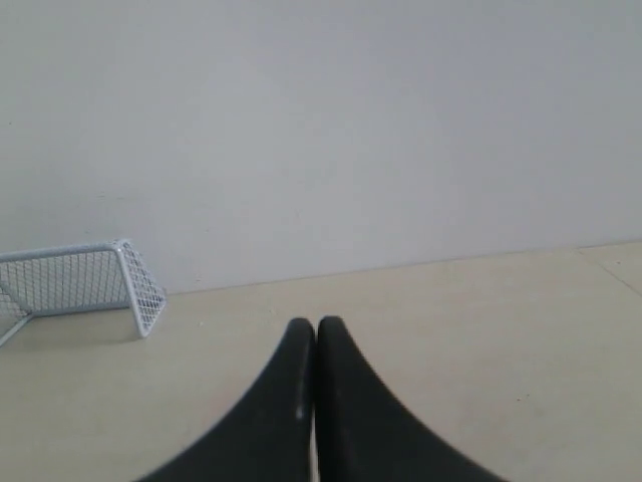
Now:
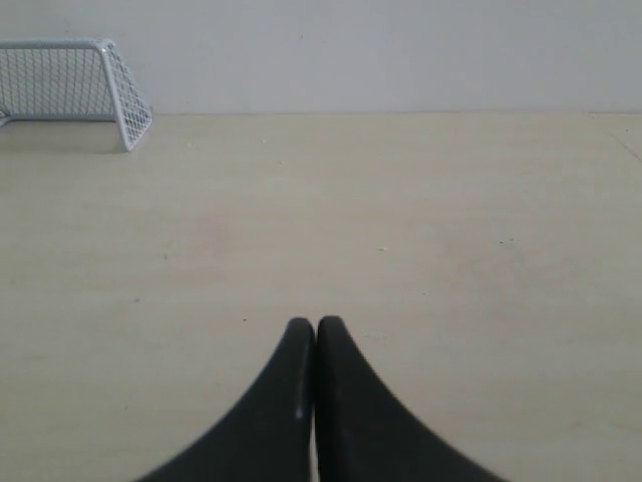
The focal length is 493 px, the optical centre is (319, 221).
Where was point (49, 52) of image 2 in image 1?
[70, 257]
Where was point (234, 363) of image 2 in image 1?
out of view
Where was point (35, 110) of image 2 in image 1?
[56, 306]
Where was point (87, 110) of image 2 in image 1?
[104, 300]
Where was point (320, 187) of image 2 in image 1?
hidden
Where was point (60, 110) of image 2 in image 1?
[79, 303]
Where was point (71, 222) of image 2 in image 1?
[88, 423]
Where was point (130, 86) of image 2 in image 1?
[144, 276]
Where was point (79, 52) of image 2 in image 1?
[97, 254]
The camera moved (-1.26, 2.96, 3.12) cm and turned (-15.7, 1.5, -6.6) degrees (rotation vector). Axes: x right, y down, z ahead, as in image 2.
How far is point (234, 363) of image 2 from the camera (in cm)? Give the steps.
Same point in image 1: out of view, so can't triangulate
Estimated depth ~ 33.1 cm
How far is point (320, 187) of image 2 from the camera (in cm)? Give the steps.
Same point in image 1: hidden, so can't triangulate
Estimated depth ~ 51.7 cm
